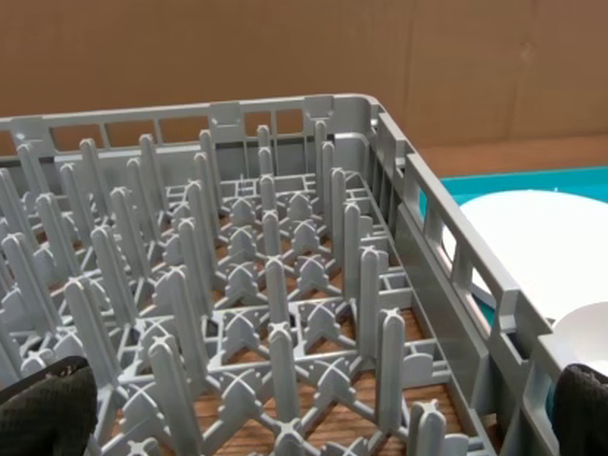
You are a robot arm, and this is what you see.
Tell me the distance from the viewpoint to the surface at (x=571, y=221). I need it in m.
The surface at (x=571, y=221) appears at a camera distance of 0.420 m.
Estimate the real-world distance between the surface at (x=571, y=221) and the surface at (x=30, y=318). I need it in m.
The direct distance between the surface at (x=571, y=221) and the surface at (x=30, y=318) works out to 0.439 m.
nearer the camera? the surface at (x=560, y=219) or the surface at (x=30, y=318)
Looking at the surface at (x=560, y=219) and the surface at (x=30, y=318), what sits nearer the lens is the surface at (x=30, y=318).
Need depth of the surface at (x=39, y=136) from the camera. I need it in m.
From where the picture was taken, the surface at (x=39, y=136) is about 0.468 m away.
